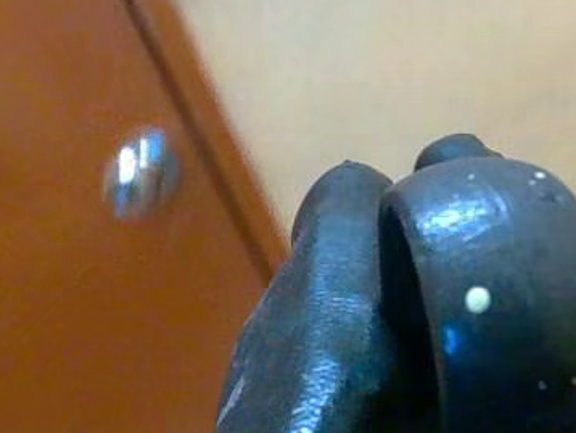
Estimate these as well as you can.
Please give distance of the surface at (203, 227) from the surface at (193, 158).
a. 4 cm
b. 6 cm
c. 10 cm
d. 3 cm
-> b. 6 cm
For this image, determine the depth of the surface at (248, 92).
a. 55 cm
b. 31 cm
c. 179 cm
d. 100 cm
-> a. 55 cm
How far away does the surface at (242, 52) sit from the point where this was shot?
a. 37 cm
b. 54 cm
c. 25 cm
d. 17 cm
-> b. 54 cm
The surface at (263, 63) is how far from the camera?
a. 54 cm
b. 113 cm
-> a. 54 cm
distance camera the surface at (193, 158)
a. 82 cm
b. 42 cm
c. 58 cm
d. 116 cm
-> c. 58 cm
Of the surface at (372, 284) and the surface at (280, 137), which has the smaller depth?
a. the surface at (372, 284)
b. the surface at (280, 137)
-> a. the surface at (372, 284)
